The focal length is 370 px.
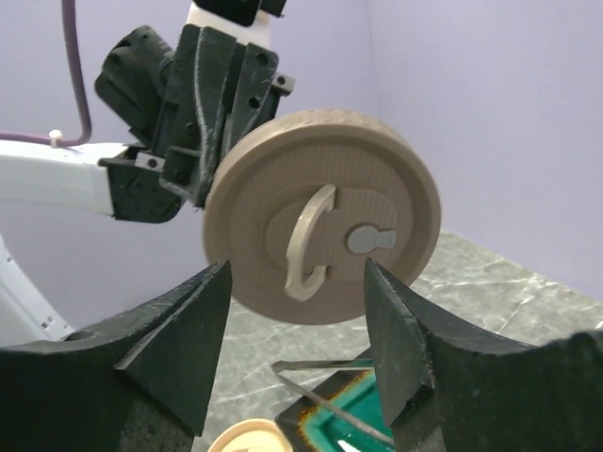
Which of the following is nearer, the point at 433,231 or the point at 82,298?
the point at 433,231

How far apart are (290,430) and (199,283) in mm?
433

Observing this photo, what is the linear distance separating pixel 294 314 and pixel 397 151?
0.332 feet

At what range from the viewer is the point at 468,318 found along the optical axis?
60.5 cm

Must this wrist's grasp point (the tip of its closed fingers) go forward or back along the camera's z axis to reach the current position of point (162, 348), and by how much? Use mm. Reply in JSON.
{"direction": "back", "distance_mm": 68}

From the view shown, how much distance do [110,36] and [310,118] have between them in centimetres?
64.6

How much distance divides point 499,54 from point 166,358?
686mm

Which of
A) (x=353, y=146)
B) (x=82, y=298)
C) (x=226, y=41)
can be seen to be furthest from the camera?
(x=82, y=298)

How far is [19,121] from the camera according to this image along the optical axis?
62.1 centimetres

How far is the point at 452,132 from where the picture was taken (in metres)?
0.744

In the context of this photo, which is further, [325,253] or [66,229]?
[66,229]

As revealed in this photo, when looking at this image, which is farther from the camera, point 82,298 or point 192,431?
point 82,298

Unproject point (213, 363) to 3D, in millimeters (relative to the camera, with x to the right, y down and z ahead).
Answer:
(-31, 46, 122)

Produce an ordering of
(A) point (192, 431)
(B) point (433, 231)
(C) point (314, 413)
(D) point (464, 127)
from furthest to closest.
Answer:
(D) point (464, 127) > (C) point (314, 413) > (B) point (433, 231) > (A) point (192, 431)

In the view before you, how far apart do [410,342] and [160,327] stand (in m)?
0.055

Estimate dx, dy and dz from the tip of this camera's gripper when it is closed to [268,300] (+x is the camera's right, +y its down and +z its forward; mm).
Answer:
(-15, 22, 44)

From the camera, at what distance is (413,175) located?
0.539ft

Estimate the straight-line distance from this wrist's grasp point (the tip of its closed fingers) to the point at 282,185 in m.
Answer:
0.039

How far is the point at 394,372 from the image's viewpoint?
9.2cm

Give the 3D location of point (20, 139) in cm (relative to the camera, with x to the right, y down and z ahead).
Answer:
(-27.1, -7.9, 34.5)

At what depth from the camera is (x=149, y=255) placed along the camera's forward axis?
0.790 m

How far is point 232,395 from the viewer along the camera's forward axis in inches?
22.22

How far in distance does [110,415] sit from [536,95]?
674mm

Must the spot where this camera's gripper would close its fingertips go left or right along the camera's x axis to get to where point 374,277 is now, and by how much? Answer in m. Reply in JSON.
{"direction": "right", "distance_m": 0.027}

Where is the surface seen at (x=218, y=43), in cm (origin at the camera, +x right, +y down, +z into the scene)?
(-5.5, -10.9, 22.2)

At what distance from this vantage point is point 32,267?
2.298ft

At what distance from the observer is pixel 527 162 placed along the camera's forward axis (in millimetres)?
620
